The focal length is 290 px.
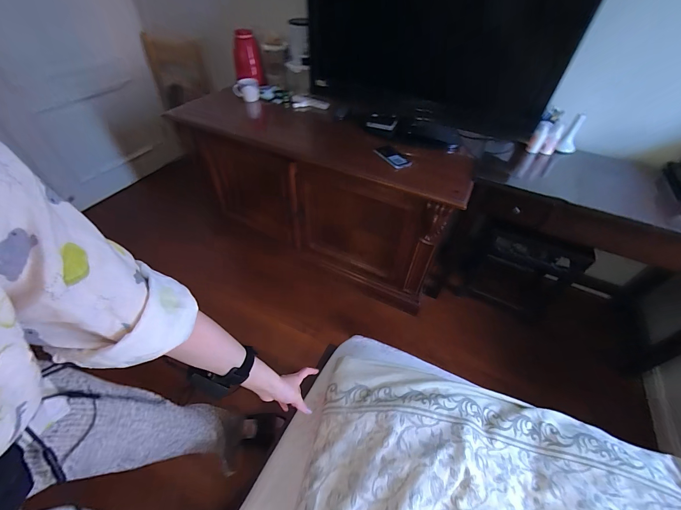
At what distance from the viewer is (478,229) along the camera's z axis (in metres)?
1.313

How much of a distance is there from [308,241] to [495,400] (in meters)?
1.174

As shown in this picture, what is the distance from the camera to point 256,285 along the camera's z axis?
196.2 cm

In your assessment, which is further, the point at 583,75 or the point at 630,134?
the point at 630,134

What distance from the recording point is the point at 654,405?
1.222m

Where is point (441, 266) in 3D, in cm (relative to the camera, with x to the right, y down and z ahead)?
(56.2, 6.4, 159.5)

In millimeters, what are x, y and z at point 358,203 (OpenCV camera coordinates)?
(79, -218, 1223)

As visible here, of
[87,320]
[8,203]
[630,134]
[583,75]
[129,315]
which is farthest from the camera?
[630,134]

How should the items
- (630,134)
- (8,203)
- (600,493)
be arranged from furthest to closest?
(630,134), (600,493), (8,203)

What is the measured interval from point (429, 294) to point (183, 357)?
1436 mm

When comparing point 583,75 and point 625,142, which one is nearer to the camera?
point 583,75

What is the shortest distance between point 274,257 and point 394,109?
1.093 meters

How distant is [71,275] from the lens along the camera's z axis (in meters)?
0.227

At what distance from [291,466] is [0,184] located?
0.602 meters

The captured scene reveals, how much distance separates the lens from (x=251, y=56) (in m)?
1.554

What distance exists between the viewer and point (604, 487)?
51.5 cm

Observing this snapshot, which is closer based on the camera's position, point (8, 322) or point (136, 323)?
point (8, 322)

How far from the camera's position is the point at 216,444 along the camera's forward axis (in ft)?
2.439

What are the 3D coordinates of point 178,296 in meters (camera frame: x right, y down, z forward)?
(-0.189, 0.048, 0.335)

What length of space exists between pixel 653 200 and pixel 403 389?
4.285 ft

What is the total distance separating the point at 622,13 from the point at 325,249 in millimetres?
1414

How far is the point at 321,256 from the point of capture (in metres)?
1.612

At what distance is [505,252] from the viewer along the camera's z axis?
4.482 feet
